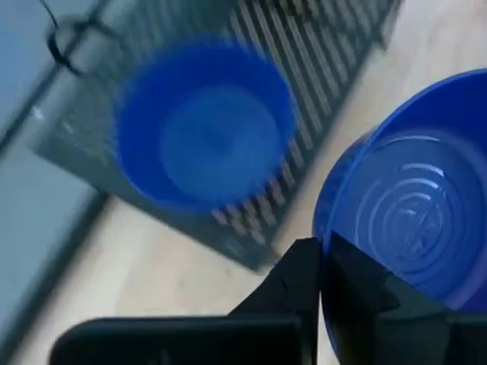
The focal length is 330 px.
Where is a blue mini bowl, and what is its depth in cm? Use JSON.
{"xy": [206, 127], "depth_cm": 25.3}
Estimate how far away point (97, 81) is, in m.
0.268
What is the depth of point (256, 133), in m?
0.250
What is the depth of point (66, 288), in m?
0.368
